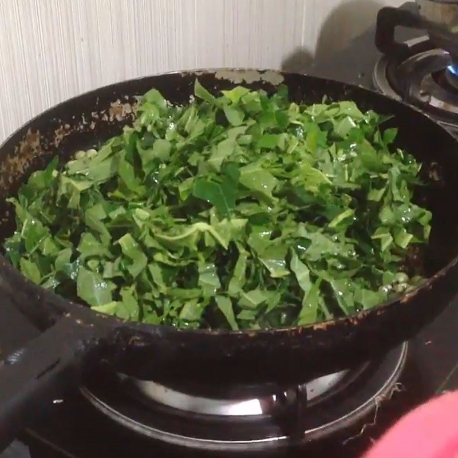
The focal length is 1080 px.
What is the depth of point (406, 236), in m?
0.65
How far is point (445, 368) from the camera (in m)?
0.64
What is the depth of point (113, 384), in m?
0.62
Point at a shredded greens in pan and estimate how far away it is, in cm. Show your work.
Pixel: (227, 214)
Edges: (7, 240), (425, 209)
Size in pixels = sqrt((425 - 7)^2 + (240 - 209)^2) = 419 px
Physical size: about 24.5 cm
Distance = focal length * physical size / size in pixels = 1080 * 24.5 / 419 = 63.2 cm
